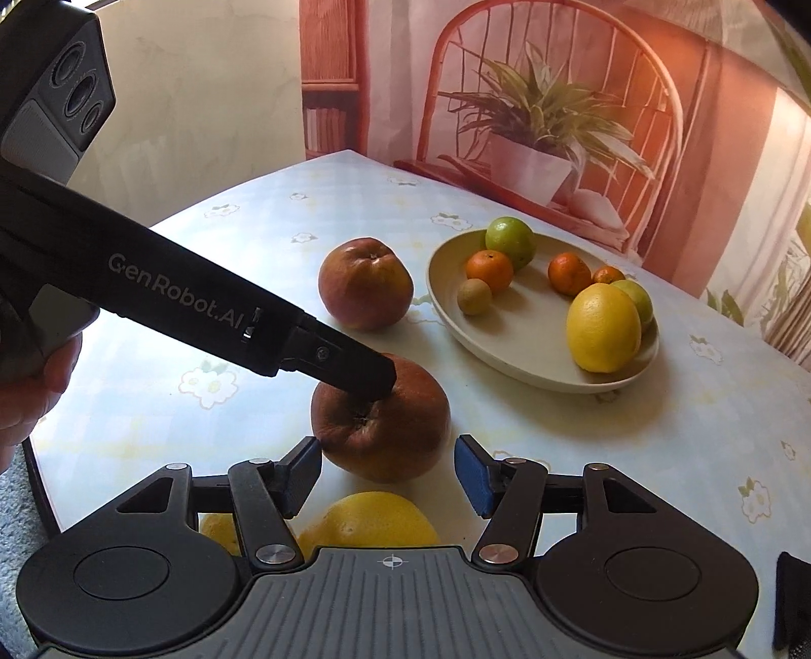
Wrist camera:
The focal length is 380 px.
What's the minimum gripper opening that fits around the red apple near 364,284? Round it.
2 inches
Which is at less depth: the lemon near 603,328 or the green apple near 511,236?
the lemon
